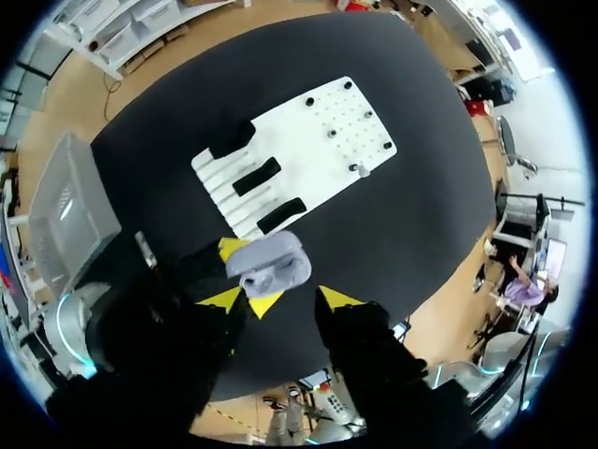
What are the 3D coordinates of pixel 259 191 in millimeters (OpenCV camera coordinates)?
(-39, -37, 274)

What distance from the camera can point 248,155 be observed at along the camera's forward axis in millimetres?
266

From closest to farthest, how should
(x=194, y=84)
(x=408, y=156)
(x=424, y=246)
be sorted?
1. (x=194, y=84)
2. (x=408, y=156)
3. (x=424, y=246)

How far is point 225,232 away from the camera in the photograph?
28.1cm

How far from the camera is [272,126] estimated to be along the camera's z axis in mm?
264

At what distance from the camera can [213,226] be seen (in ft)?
0.91

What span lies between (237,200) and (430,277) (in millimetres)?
420

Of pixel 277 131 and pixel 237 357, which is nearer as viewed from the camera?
pixel 277 131

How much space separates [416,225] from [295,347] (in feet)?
1.07

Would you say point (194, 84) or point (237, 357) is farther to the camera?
point (237, 357)

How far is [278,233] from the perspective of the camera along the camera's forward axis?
112mm

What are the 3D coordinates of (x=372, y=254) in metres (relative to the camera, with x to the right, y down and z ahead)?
(0.145, 0.063, 0.313)

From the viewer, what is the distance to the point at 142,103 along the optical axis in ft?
0.78

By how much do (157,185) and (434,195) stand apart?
502 mm

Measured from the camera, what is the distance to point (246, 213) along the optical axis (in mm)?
275

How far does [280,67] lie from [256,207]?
236mm

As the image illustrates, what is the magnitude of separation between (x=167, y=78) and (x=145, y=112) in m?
0.07

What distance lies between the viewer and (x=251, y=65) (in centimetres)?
25.2

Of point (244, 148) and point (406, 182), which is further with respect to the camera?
point (406, 182)

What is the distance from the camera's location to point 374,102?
280 millimetres

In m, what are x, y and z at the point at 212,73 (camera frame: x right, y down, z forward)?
(-0.124, -0.241, 0.247)

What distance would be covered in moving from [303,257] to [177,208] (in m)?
0.23

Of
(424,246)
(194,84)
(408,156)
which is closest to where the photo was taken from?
(194,84)
